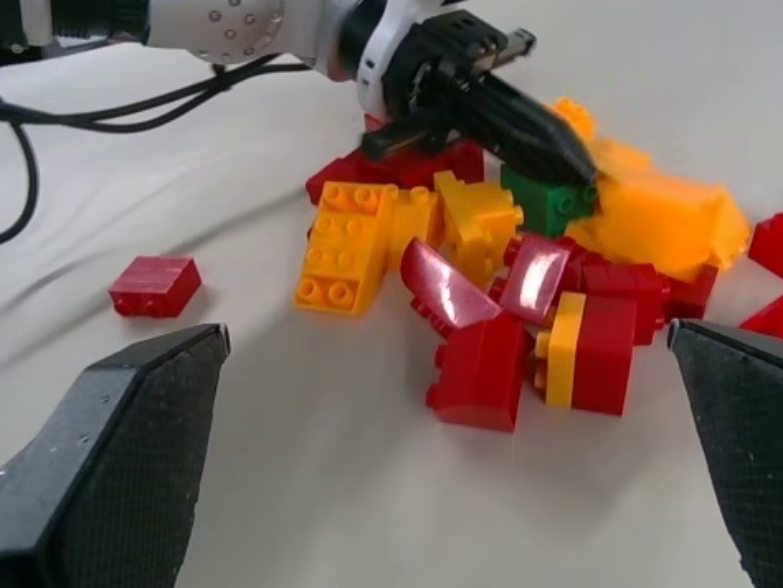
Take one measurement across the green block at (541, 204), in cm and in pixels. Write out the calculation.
Actual size ≈ 3.5 cm
Edges: (512, 197), (588, 216)
Size in the image = √((588 − 512)² + (216 − 197)²) = 78 px
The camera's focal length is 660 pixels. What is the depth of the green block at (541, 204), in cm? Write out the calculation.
Depth = focal length × actual size ÷ size in the image = 660 × 3.5 ÷ 78 = 29.6 cm
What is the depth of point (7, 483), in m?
0.062
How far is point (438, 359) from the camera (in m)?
0.242
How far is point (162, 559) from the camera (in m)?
0.076
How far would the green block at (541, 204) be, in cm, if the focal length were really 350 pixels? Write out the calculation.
Depth = focal length × actual size ÷ size in the image = 350 × 3.5 ÷ 78 = 15.7 cm
